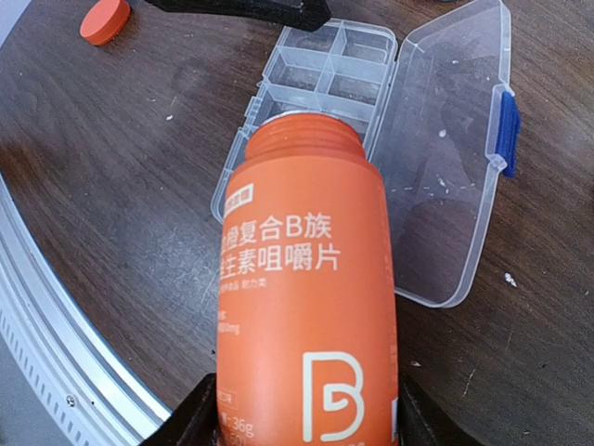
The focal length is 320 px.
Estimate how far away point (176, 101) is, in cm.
18.9
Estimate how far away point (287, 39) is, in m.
0.17
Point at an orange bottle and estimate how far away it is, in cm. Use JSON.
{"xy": [308, 366], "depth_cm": 6.3}
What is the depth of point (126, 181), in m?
0.19
